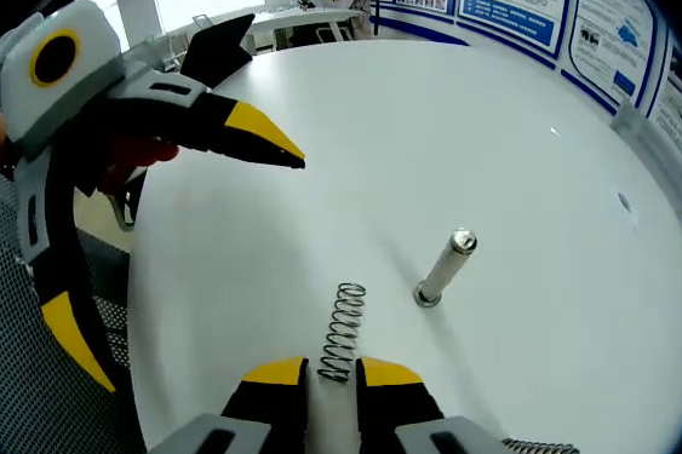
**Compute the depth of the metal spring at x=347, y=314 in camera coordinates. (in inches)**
From the lens, the metal spring at x=347, y=314 is about 5.4 inches away.

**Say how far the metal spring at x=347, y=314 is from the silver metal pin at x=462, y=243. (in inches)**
The Euclidean distance from the metal spring at x=347, y=314 to the silver metal pin at x=462, y=243 measures 2.9 inches.

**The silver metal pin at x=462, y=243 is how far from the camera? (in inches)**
The depth at the silver metal pin at x=462, y=243 is 3.6 inches.

